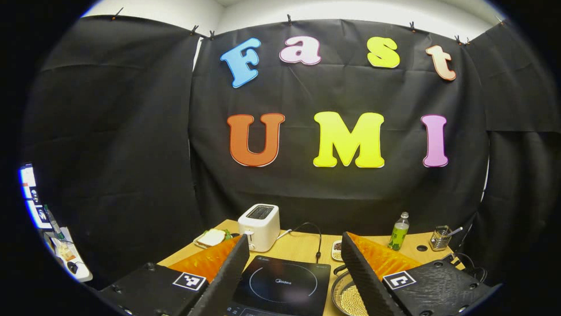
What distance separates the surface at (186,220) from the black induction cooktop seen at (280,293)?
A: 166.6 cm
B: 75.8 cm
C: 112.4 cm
B
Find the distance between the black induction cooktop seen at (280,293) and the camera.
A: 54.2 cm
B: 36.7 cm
B
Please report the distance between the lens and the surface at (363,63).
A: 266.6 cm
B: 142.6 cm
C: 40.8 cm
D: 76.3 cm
D
